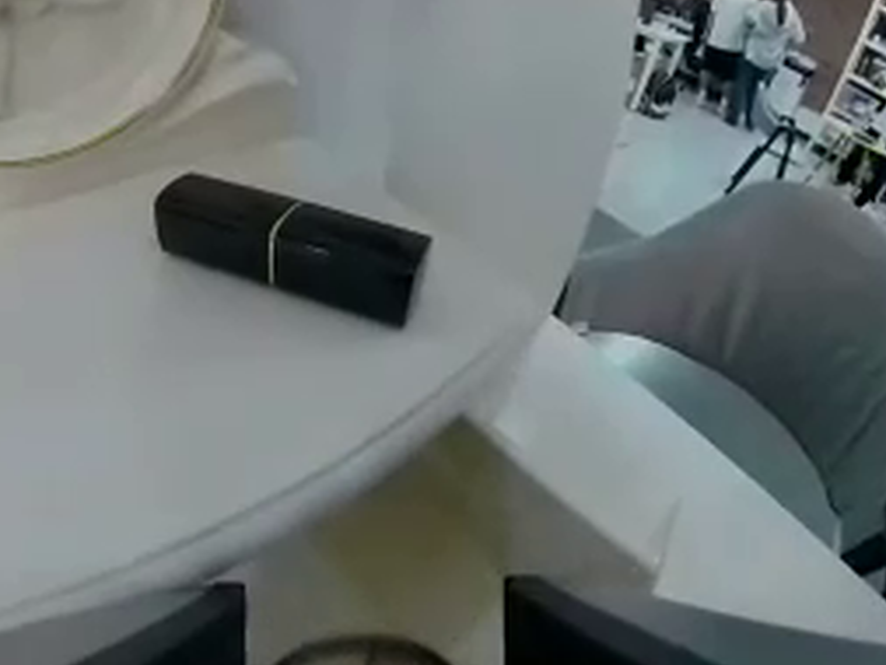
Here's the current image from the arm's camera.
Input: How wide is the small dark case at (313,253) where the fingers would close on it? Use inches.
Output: It's about 0.9 in across.
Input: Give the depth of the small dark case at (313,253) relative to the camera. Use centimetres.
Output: 13.0 cm, roughly.
